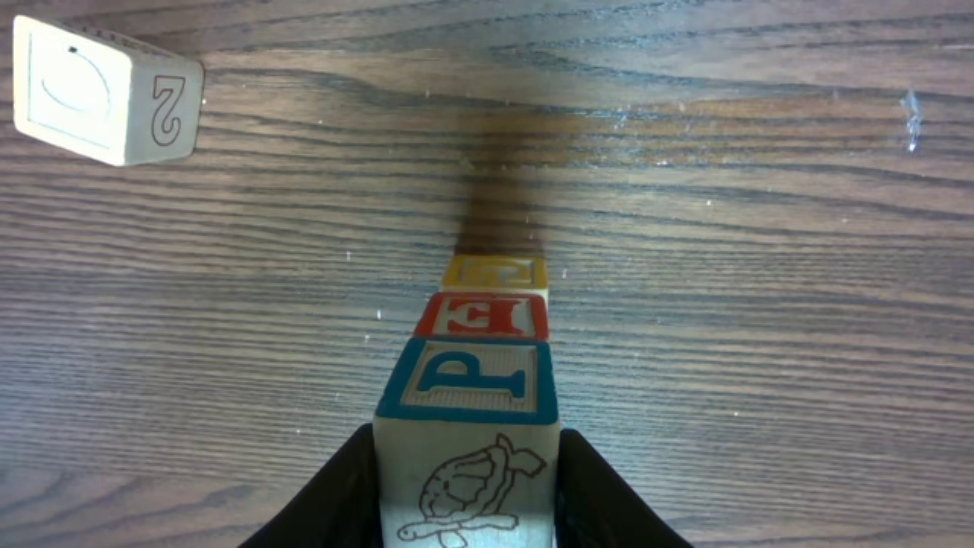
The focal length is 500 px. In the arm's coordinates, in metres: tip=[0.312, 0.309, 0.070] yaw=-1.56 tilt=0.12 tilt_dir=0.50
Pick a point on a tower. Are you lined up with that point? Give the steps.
Tower: pixel (466, 379)
Going straight down, the gripper lands at: (481, 452)
Offset right in the picture ≈ -0.002 m
Offset up in the picture ≈ 0.017 m
Picture right, in the arm's axes = (cos(yaw), sin(yaw)) = (cos(-1.56), sin(-1.56)) = (0.011, -1.000)
Picture up, in the arm's axes = (-sin(yaw), cos(yaw)) = (1.000, 0.011)
Move = offset right * picture right + offset up * picture up = -0.002 * (0.011, -1.000) + 0.017 * (1.000, 0.011) = (0.017, 0.002) m
New position = tip + move = (0.312, 0.309) + (0.017, 0.002) = (0.329, 0.311) m
Length of the move = sqrt(0.017^2 + 0.002^2) = 0.017 m
Lined up (within 0.02 m)? 0.017 < 0.02, so yes
